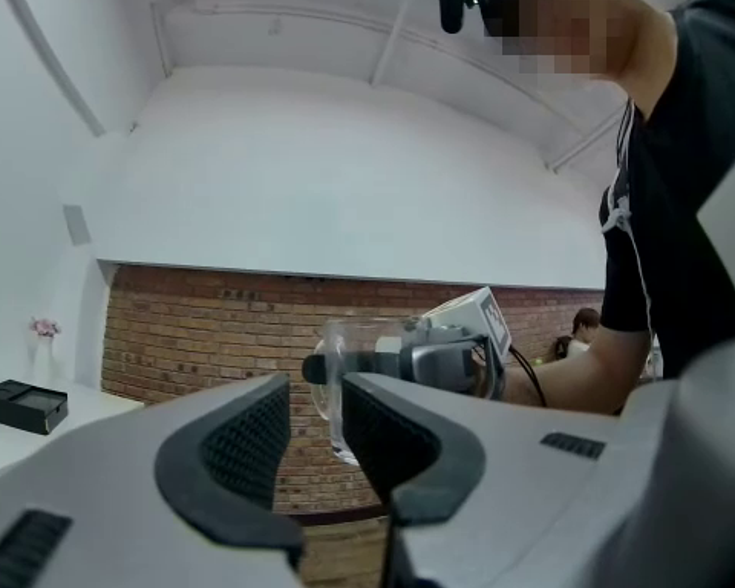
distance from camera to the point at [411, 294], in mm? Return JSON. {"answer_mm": 1451}
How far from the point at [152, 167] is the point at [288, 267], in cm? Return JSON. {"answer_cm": 103.7}
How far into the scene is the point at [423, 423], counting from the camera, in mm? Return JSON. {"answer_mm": 73}
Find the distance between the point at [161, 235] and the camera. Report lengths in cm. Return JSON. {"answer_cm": 84.7}
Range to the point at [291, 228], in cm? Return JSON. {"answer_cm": 110.0}
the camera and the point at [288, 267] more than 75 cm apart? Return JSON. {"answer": true}
